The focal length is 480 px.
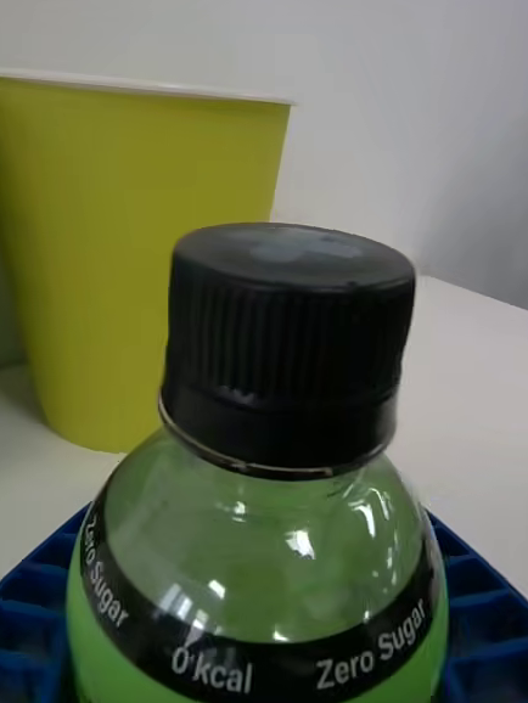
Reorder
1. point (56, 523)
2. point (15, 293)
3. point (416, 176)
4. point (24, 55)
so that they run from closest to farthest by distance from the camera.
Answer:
point (56, 523) → point (15, 293) → point (24, 55) → point (416, 176)

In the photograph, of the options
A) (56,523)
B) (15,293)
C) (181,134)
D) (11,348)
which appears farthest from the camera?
(11,348)

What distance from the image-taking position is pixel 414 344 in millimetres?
539

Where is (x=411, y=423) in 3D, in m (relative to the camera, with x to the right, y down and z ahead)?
(0.121, 0.059, 0.394)

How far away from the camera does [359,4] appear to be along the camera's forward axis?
51.4 centimetres

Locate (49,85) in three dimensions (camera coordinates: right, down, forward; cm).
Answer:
(-9.5, -11.7, 20.6)

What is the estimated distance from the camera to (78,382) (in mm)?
301

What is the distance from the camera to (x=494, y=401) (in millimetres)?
437

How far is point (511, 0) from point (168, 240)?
0.673 m

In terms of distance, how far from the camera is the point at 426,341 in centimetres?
54.8

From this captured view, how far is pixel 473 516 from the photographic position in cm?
30.5

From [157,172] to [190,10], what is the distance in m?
0.273

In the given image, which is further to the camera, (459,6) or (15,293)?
(459,6)

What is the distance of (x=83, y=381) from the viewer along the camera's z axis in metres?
0.299

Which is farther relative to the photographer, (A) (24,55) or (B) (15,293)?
(A) (24,55)

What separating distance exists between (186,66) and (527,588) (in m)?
0.468

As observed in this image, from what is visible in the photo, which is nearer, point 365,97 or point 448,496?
point 448,496

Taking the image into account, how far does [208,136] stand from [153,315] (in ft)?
0.337

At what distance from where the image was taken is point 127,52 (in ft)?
1.276

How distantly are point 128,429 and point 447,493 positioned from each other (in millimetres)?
218

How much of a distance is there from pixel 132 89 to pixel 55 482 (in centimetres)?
23.2

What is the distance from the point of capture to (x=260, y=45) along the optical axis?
463 millimetres

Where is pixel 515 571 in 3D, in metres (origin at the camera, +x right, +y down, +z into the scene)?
(0.141, 0.123, 0.270)
